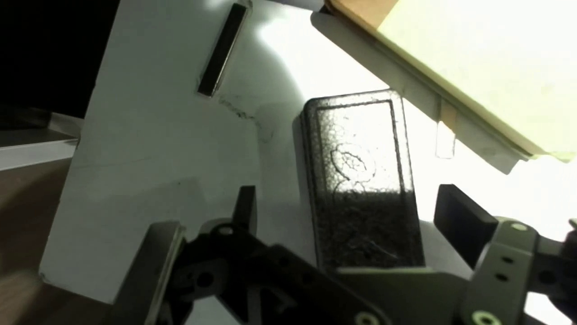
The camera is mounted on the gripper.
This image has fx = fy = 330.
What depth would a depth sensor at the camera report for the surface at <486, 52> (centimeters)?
Approximately 15.9 cm.
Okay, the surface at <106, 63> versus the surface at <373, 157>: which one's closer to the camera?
The surface at <373, 157>.
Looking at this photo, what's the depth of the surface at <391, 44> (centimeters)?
Approximately 16.7 cm.
